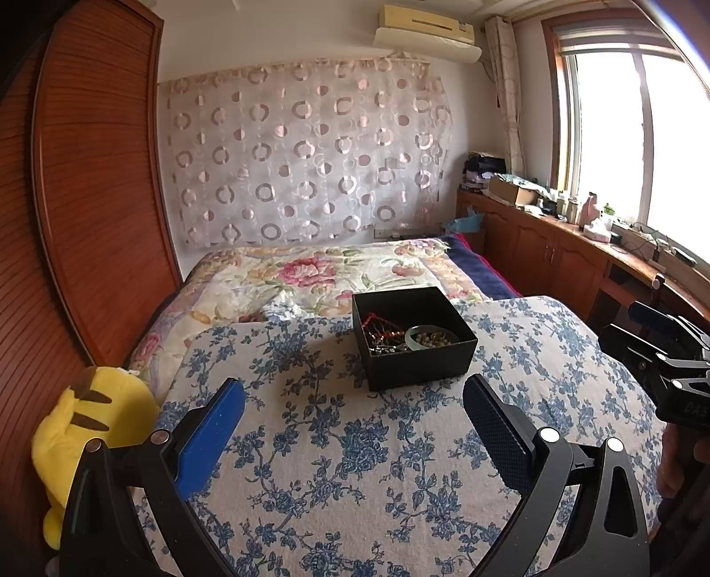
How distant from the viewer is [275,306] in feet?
3.055

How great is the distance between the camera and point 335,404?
0.941ft

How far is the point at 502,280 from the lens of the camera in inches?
44.19

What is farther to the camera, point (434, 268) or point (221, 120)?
point (221, 120)

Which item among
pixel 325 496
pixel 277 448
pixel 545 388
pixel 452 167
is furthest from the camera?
pixel 452 167

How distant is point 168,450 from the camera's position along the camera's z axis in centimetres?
5.8

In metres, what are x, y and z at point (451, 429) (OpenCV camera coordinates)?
(0.100, 0.133, 0.249)

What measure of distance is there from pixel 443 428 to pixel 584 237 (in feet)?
4.729

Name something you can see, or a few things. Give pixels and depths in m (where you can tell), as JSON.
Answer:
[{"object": "wooden wardrobe", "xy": [98, 200]}, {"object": "pale green bangle", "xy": [422, 337]}, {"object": "yellow plush toy", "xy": [84, 426]}, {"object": "floral quilt", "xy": [320, 275], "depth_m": 1.197}]

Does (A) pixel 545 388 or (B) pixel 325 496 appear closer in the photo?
(B) pixel 325 496

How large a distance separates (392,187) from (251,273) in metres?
1.381

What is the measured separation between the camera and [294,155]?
179.9 cm

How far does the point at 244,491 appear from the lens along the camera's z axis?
19.2 cm

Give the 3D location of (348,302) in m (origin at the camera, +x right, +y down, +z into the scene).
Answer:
(-0.022, 0.001, 0.976)

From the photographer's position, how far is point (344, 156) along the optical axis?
1.870m

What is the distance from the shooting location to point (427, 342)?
0.342 meters

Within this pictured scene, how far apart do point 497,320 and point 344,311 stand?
1.922ft

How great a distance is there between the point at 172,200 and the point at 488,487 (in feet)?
8.000
